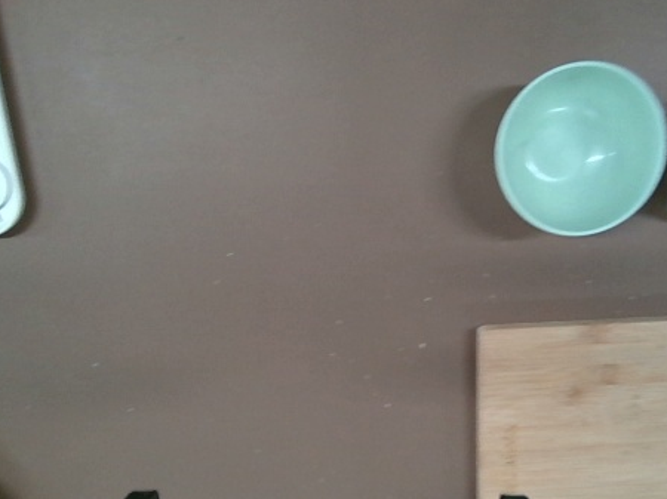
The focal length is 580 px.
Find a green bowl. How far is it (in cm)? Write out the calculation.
Location: (581, 145)
Edge pixels: (581, 62), (581, 234)
Size in pixels = 234 - 62 = 172 px
True size ≈ 11.8 cm
Depth = focal length × true size / size in pixels = 580 × 11.8 / 172 = 39.8 cm
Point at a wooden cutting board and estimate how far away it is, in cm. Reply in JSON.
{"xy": [611, 422], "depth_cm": 49.1}
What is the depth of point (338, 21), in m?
0.431
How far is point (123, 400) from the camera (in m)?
0.507
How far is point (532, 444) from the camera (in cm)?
49.7
